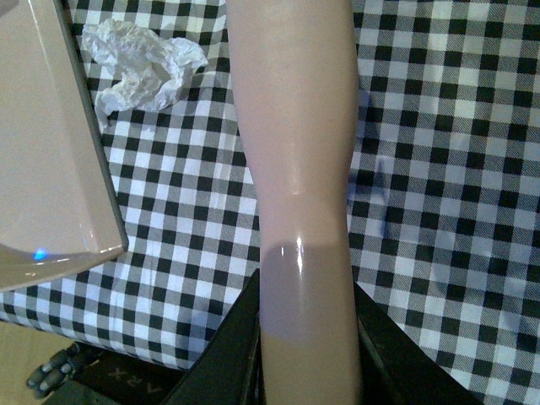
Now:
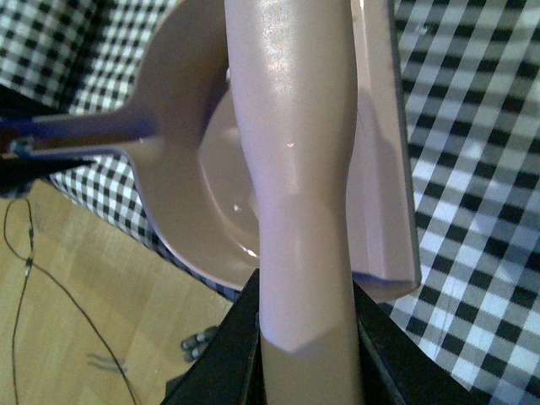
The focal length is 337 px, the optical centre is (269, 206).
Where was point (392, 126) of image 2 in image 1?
[86, 122]
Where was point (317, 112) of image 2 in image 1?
moved
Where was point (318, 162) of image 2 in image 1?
moved
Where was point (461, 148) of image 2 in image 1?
[139, 134]
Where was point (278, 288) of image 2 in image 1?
moved
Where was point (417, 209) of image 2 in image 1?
[117, 191]
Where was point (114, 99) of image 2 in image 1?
out of view
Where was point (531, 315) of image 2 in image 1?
[203, 254]
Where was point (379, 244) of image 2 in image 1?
[93, 227]
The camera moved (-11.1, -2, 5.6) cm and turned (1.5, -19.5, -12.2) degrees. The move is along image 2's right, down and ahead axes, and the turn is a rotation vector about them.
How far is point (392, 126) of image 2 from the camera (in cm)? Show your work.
Match in image 1: (86, 122)
Lens distortion: small
Corrected for the turn = (86, 122) rotated by (-1.5, 19.5, 12.2) degrees = (233, 118)
Disparity in x = 233 − 392 = -159 px
Pixels from centre = 233 − 269 = -36 px
Depth = (focal length × move right − pixels from centre × move ahead) / disparity = (337 × (-11.1) − (-36) × 5.6) / (-159) = (-3740.7 − (-201.6)) / (-159) = -3539.1 / (-159) = 22.3 cm
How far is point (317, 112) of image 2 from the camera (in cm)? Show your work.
Match in image 1: it moved, so can't triangulate
Estimated depth ≈ 8.1 cm
